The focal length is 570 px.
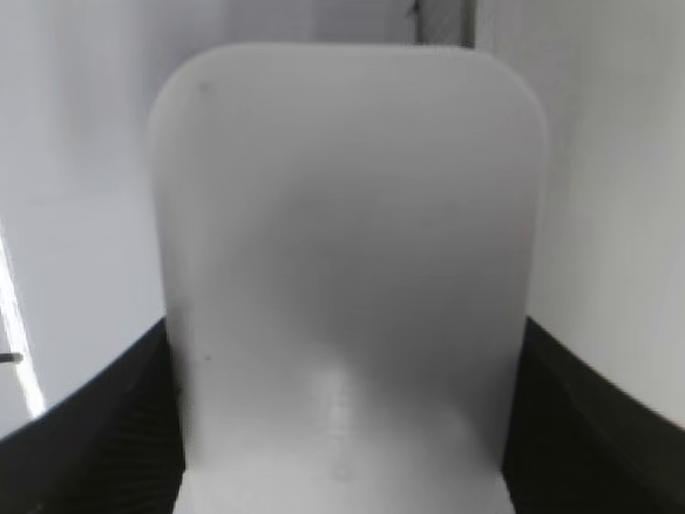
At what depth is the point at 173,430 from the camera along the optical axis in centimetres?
10.2

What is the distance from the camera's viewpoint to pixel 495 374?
10.4cm

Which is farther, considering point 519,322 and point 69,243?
point 69,243

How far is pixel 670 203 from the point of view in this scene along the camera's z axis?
0.168 m

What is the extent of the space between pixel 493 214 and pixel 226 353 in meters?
0.051

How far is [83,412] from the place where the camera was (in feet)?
0.269

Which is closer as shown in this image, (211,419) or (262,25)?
(211,419)

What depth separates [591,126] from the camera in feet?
0.521

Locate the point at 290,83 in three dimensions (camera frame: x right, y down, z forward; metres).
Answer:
(-0.008, -0.026, 0.086)

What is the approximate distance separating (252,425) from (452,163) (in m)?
0.059

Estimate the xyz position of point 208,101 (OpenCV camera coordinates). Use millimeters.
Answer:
(-20, -24, 87)

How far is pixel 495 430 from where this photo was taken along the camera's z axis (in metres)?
0.109

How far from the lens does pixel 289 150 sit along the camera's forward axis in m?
0.089

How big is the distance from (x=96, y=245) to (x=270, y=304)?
0.093 metres

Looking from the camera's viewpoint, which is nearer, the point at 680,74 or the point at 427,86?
the point at 427,86

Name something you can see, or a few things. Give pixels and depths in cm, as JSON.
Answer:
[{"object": "eraser", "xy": [345, 258], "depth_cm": 9.6}]

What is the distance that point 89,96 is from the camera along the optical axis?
15.3 cm

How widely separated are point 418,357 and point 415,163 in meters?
0.035
